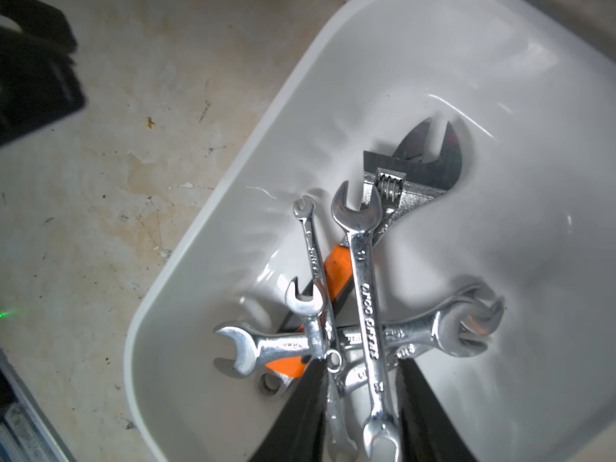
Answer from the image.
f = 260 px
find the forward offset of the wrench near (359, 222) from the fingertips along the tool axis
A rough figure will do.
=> 3 in or so.
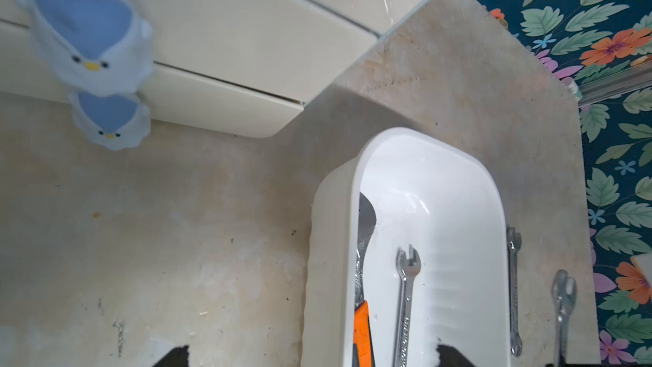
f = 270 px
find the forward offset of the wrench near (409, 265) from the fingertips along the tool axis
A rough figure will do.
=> 5 in or so.
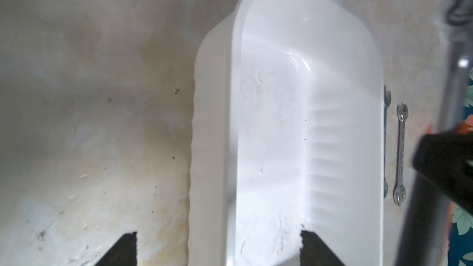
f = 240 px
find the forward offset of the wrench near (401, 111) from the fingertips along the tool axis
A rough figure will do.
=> 11 in or so.
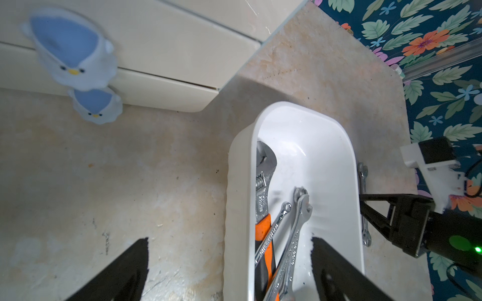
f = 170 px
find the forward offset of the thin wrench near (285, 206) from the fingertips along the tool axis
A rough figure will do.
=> 4 in or so.
